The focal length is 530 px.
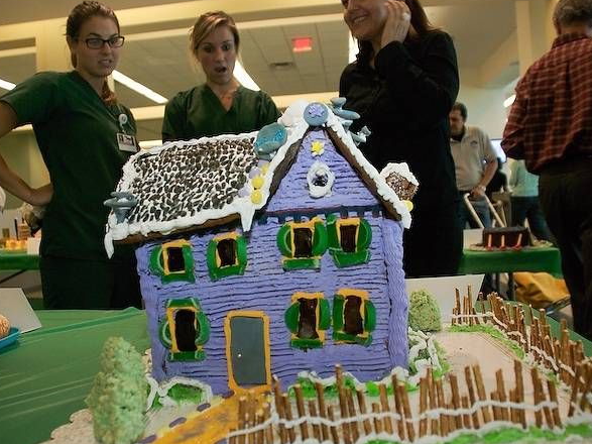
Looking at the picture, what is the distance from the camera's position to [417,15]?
1.56m

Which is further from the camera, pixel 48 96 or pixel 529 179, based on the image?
pixel 529 179

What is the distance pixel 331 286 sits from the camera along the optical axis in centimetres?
104

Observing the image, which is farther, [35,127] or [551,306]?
[551,306]

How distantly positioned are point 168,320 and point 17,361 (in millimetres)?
469

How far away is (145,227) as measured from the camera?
104 centimetres

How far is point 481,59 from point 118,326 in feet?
30.8

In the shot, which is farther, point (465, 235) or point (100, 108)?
point (465, 235)

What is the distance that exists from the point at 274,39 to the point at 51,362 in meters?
6.55

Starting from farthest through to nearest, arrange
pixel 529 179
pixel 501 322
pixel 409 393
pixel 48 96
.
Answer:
pixel 529 179
pixel 48 96
pixel 501 322
pixel 409 393

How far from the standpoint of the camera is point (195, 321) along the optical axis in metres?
1.05

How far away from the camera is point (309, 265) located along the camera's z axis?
3.38 feet

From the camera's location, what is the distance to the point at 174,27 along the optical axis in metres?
5.15

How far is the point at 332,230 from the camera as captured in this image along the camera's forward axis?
1.03 m

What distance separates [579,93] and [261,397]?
1.84m

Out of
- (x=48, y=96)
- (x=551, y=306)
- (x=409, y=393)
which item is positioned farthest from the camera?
(x=551, y=306)

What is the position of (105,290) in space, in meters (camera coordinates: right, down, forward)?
(-0.63, 0.22, 1.73)

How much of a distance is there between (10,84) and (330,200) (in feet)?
31.1

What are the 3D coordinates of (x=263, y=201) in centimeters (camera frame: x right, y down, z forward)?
(-6, -4, 98)

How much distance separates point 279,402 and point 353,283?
333 millimetres

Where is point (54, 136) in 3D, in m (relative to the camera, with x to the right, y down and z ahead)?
(-0.78, -0.28, 1.69)

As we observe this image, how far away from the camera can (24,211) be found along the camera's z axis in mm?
3912

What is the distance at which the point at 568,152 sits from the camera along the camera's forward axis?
2.09 m
